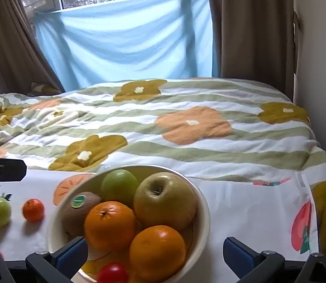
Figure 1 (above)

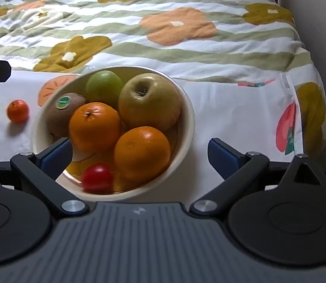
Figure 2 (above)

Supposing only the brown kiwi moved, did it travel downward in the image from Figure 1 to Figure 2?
no

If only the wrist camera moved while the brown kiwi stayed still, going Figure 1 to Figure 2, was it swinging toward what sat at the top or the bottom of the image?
the bottom

